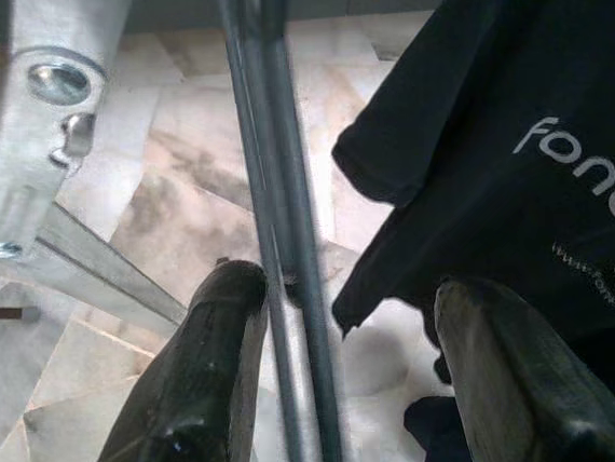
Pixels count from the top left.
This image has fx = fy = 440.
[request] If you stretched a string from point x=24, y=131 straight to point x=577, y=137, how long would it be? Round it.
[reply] Straight line: 0.29 metres.
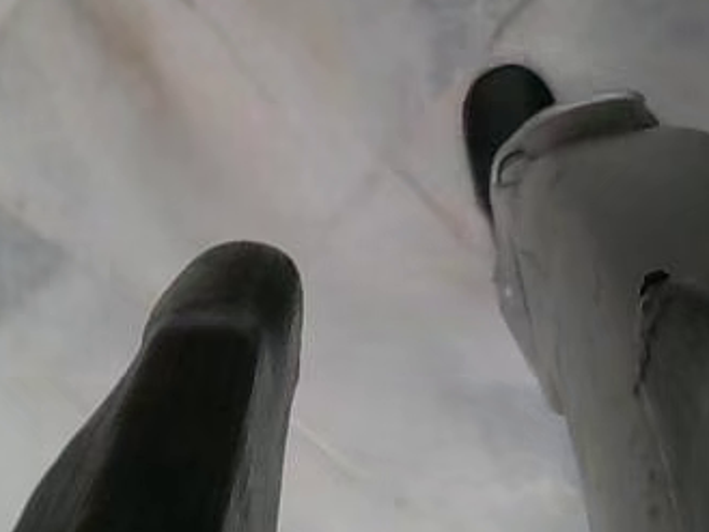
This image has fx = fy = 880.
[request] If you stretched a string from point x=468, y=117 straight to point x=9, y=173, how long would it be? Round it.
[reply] Straight line: 0.33 metres.
